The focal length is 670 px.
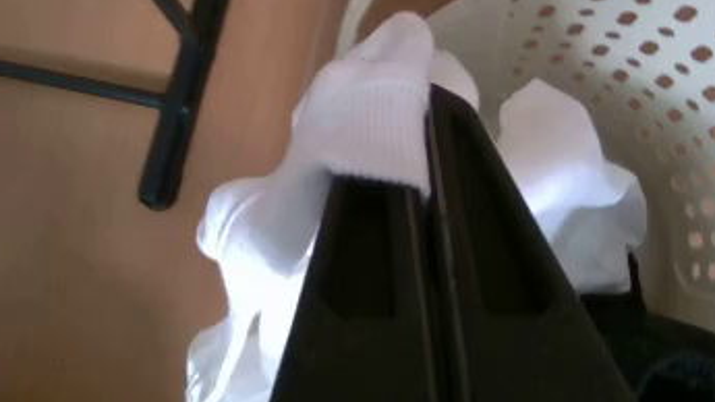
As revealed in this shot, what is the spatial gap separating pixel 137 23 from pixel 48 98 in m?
0.140

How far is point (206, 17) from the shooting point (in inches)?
30.97

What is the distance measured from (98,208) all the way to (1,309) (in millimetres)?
156

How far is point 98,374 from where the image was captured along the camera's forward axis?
2.538 ft

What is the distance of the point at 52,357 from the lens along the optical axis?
776 mm

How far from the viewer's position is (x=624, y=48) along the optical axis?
0.598 m

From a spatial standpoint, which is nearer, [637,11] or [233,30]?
[637,11]

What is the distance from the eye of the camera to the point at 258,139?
0.801m

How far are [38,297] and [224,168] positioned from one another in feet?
0.841

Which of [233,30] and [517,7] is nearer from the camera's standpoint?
[517,7]

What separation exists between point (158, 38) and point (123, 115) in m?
0.104

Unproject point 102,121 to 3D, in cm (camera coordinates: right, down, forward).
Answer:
(-30.7, -9.6, 80.9)

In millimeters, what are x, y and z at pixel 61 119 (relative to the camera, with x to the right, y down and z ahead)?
(-358, -99, 810)

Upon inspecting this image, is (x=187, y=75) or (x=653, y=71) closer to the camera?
(x=653, y=71)

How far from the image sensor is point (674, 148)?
66.9 cm

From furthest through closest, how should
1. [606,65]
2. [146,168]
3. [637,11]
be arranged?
[146,168] → [606,65] → [637,11]

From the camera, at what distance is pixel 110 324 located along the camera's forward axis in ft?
2.557

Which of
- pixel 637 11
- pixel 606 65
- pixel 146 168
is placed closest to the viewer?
pixel 637 11

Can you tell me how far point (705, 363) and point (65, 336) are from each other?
656mm

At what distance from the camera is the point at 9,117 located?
0.812 meters

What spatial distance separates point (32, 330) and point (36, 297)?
37mm

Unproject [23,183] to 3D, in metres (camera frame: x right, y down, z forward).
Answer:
(-0.395, -0.021, 0.801)

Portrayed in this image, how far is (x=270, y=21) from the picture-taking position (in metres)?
0.820
